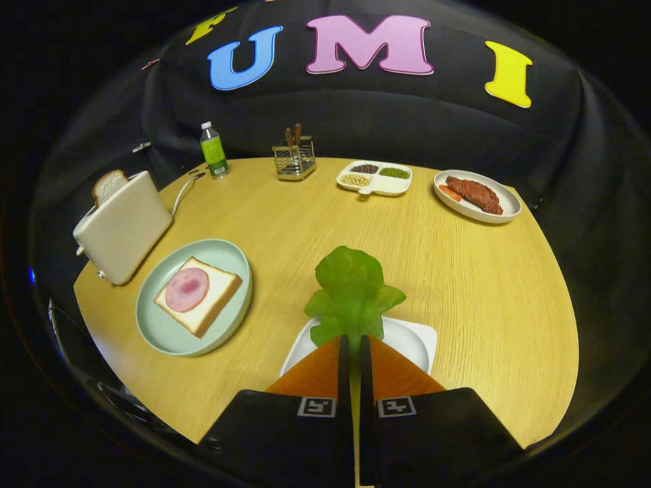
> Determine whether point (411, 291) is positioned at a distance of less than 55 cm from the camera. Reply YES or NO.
YES
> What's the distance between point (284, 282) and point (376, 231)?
about 171 mm
